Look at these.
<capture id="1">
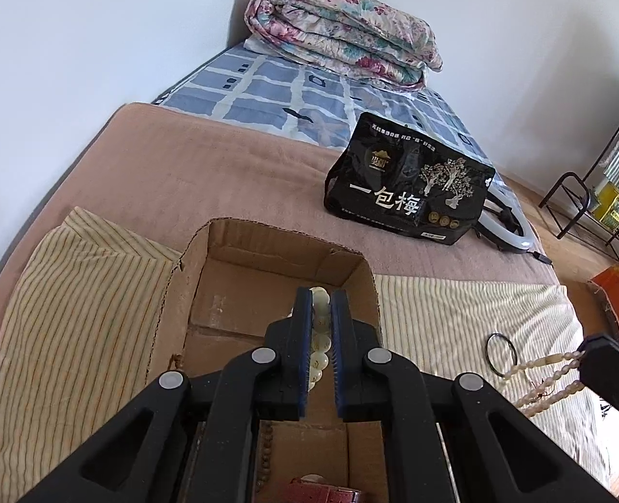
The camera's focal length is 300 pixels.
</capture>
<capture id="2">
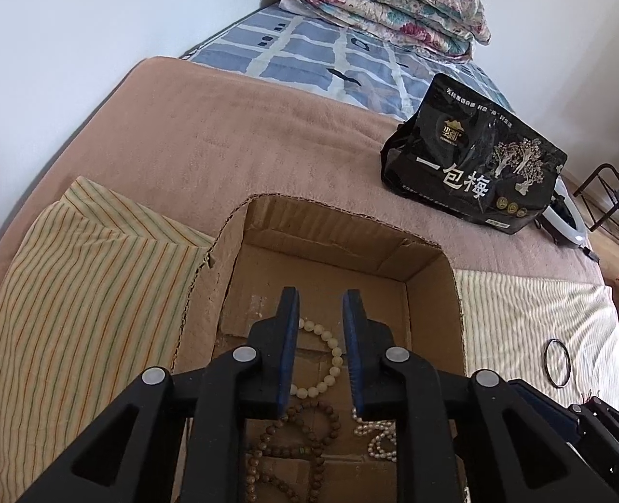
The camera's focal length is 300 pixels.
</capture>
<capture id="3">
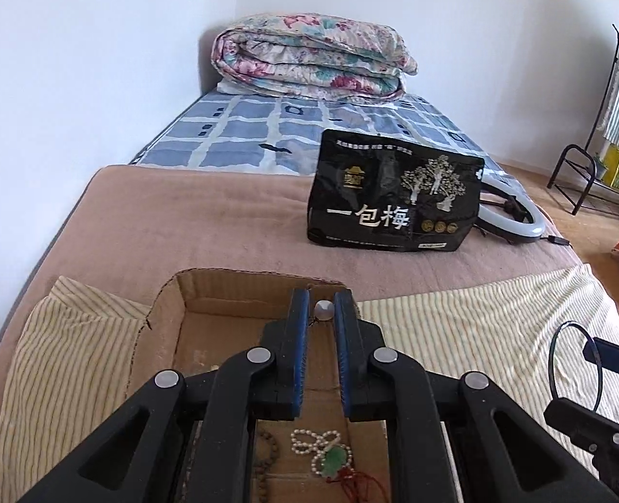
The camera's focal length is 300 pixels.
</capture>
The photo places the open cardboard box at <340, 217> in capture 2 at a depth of 21.3 cm.
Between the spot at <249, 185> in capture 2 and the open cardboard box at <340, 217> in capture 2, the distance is 11.8 cm.
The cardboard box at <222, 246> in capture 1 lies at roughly 29.5 cm from the camera.
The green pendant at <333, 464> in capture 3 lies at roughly 19.4 cm from the camera.
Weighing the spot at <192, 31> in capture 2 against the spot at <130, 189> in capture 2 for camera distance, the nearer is the spot at <130, 189> in capture 2.
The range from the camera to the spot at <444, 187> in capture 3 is 36.4 cm.
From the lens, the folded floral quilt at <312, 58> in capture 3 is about 86.8 cm away.
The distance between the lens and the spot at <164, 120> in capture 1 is 42.7 cm.
